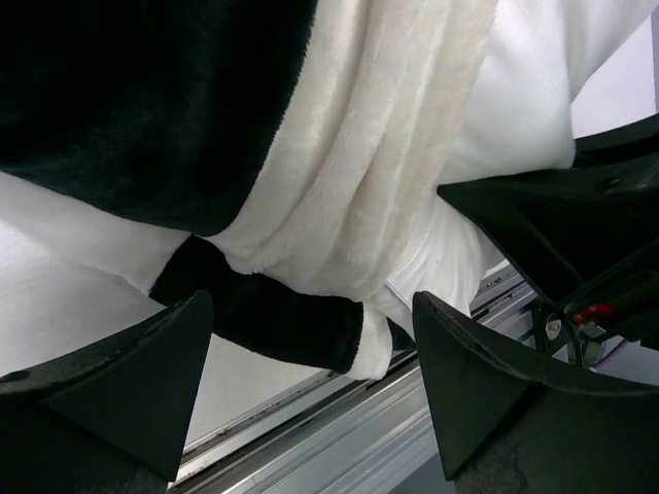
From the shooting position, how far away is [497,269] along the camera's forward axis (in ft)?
1.329

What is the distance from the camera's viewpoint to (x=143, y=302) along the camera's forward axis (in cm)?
22.6

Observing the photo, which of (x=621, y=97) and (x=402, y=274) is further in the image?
(x=621, y=97)

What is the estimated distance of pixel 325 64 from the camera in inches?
4.61

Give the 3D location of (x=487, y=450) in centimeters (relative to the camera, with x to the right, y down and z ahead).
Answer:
(3.3, 4.0, 8.0)

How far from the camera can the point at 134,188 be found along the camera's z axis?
0.126 metres

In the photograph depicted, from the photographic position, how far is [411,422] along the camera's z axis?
349 millimetres

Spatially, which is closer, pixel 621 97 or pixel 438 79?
pixel 438 79

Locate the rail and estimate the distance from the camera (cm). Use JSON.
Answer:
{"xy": [340, 432], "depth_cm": 31.0}

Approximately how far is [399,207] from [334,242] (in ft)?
0.097

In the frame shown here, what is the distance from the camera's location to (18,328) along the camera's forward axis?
0.643 ft

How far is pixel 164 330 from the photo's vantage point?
0.105 metres

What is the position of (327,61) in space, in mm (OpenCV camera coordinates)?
(1, -56, 117)

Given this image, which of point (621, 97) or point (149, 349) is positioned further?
point (621, 97)

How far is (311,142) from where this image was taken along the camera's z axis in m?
0.132

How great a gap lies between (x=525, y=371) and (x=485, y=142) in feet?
0.351

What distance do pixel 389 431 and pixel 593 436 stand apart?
314 millimetres

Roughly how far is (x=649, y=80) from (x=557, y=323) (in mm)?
390
